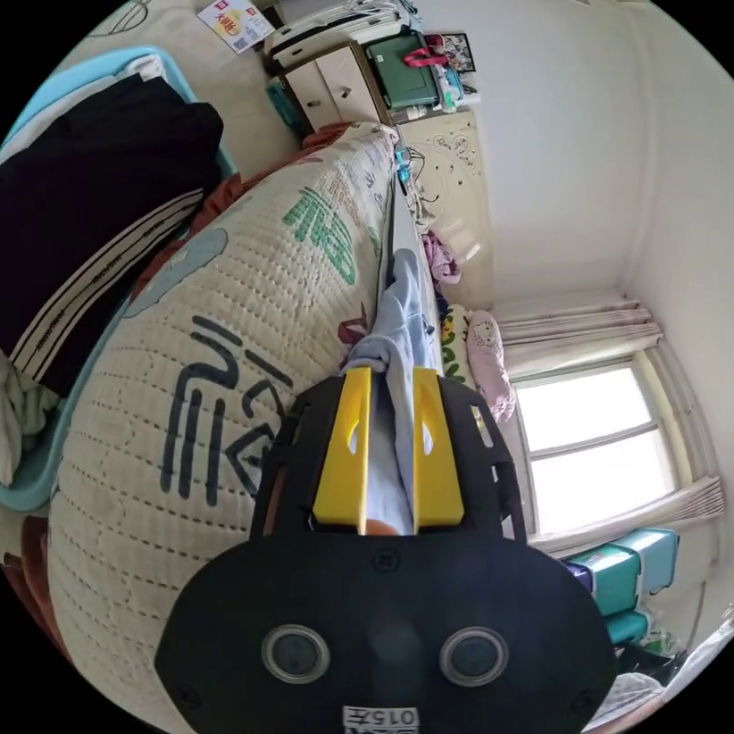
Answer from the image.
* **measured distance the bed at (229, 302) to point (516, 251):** 2.73m
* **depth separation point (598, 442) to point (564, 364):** 0.37m
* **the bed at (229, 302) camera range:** 0.13m
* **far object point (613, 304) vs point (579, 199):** point (613, 304)
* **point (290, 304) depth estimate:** 0.17m
